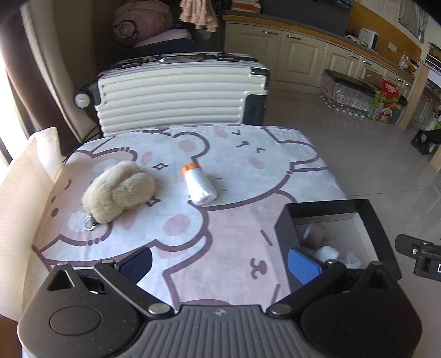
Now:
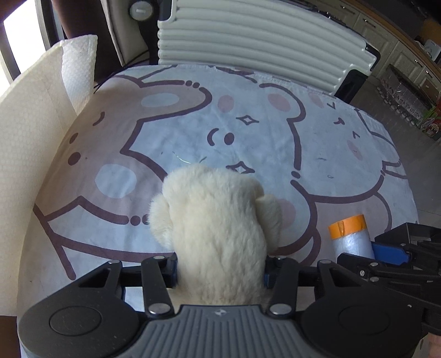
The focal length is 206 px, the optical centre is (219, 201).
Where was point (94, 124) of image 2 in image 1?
[65, 188]
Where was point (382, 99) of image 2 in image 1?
[325, 105]
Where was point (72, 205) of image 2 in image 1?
[55, 240]
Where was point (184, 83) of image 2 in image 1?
[119, 149]
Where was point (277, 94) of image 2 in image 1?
[186, 140]
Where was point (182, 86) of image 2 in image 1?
[118, 152]
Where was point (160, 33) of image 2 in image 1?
[99, 114]
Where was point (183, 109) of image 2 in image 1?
hidden
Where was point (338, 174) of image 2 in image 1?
[233, 186]
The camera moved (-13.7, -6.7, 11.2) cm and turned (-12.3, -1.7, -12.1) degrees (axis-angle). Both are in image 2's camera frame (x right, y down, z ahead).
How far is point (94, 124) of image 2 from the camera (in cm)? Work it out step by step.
Match in image 1: (65, 188)
Lens distortion: too large to triangulate
Estimated depth ≈ 28.0 cm
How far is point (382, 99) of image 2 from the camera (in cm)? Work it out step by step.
Match in image 1: (325, 105)
Lens distortion: too large to triangulate
Estimated depth ≈ 90.0 cm
